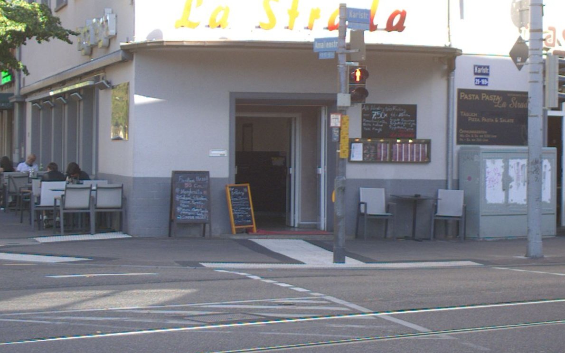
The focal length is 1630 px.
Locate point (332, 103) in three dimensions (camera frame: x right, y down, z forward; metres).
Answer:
(0.86, -1.26, 28.16)

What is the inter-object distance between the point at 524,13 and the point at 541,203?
5.66 m

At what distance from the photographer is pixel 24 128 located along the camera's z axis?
4984cm

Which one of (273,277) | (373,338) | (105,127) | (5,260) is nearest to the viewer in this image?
(373,338)

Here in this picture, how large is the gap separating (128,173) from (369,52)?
7.44 metres

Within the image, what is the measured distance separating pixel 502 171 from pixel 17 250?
9.05m

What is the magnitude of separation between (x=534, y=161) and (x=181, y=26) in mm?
6819

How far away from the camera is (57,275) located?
19514mm

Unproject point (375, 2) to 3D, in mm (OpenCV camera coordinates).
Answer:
(1603, -2986, 28119)

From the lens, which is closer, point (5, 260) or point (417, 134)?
point (5, 260)

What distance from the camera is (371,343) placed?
41.4 ft

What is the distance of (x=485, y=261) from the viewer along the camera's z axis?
24.7m

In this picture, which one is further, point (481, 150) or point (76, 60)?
point (76, 60)

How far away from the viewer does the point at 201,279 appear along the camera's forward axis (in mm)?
19057

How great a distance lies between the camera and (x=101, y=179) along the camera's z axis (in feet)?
101

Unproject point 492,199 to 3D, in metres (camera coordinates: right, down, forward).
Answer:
(3.65, 0.39, 28.47)

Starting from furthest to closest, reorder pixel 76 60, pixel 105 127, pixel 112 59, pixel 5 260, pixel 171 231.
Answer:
pixel 76 60
pixel 105 127
pixel 112 59
pixel 171 231
pixel 5 260

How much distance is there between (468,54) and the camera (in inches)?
1063

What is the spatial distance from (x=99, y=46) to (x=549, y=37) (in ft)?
34.2

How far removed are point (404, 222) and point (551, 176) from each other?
12.6 ft

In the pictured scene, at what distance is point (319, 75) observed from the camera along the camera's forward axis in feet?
91.5

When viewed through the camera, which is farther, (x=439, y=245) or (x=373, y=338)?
(x=439, y=245)

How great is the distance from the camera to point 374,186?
28185mm
